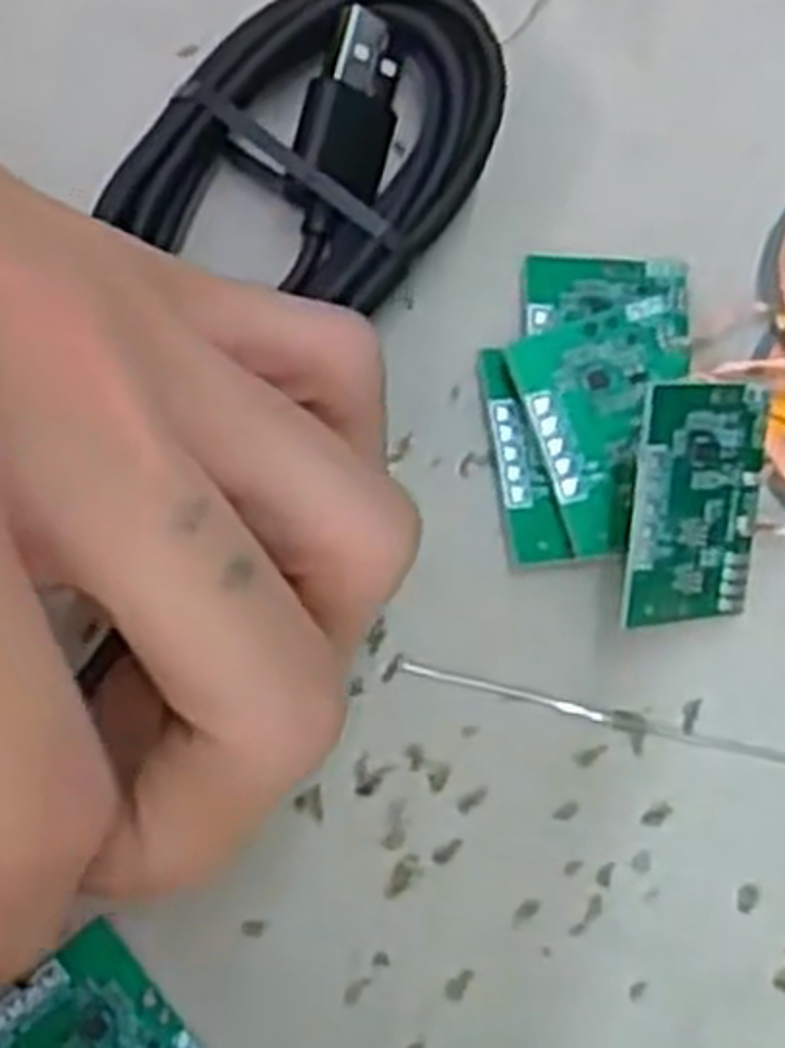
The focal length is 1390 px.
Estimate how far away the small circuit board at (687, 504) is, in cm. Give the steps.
Endpoints: (710, 381), (682, 621)
True span ~ 3.4 cm
Span in pixels = sqrt((710 - 682)**2 + (621 - 381)**2) = 242 px
Depth = focal length * true span / span in pixels = 1390 * 3.4 / 242 = 19.5 cm
